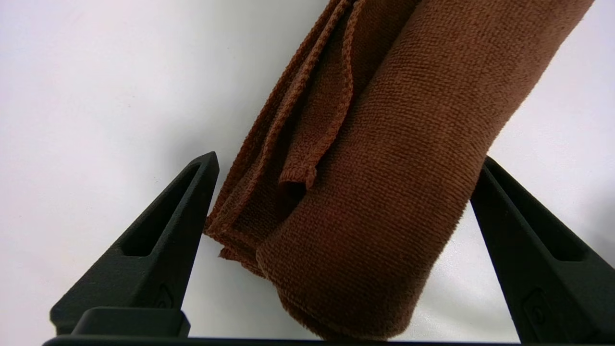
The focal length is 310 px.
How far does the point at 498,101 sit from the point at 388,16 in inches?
1.85

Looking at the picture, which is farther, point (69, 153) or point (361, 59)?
point (69, 153)

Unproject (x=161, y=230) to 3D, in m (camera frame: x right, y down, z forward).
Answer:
(-0.041, 0.015, 0.085)

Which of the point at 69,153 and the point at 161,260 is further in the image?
the point at 69,153

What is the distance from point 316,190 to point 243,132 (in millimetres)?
65

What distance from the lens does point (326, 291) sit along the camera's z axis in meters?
0.08

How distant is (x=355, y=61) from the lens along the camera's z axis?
0.341 ft

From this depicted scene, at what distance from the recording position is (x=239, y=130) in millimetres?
145

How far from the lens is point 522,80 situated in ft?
0.30

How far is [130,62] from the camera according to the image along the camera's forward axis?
0.473 ft

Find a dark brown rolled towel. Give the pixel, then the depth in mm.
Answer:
(384, 167), 86 mm

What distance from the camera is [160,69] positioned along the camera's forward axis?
0.14 m

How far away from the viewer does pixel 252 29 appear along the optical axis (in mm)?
144

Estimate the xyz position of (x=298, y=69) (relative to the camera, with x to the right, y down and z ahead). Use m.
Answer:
(-0.005, -0.041, 0.122)

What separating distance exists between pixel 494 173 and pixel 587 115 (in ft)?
0.30

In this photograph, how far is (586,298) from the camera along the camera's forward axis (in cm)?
6.3

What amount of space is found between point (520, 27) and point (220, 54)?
0.12m

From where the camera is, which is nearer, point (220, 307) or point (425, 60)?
point (425, 60)
